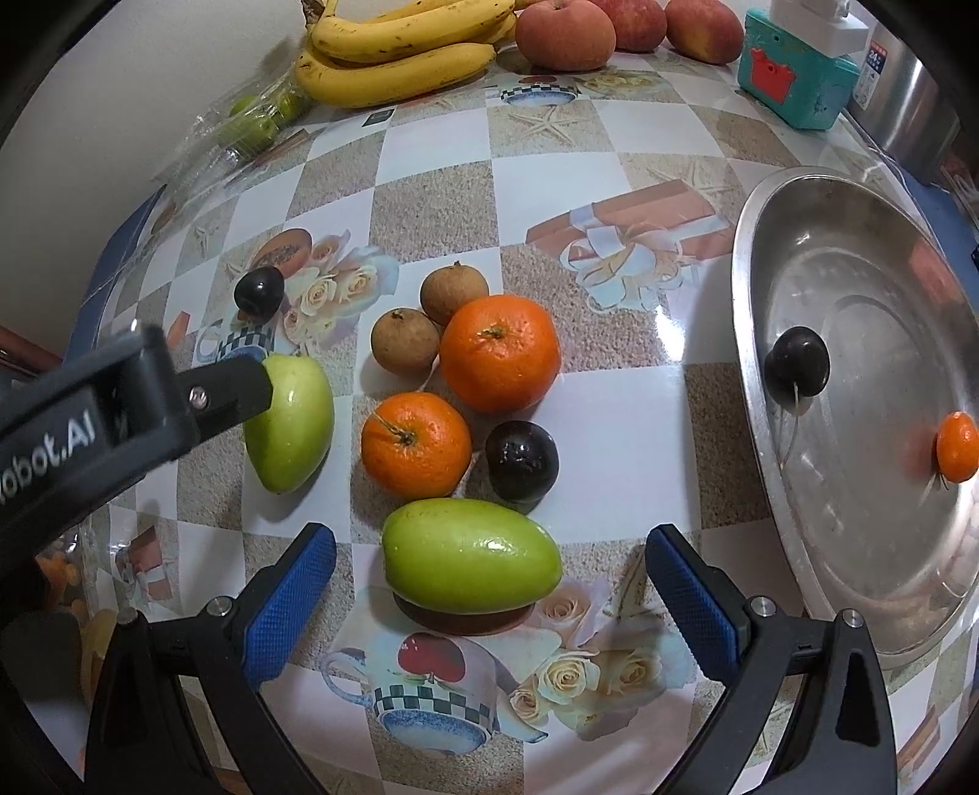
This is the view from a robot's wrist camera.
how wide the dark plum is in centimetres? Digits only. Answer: 2.6
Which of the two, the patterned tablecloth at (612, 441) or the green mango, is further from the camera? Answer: patterned tablecloth
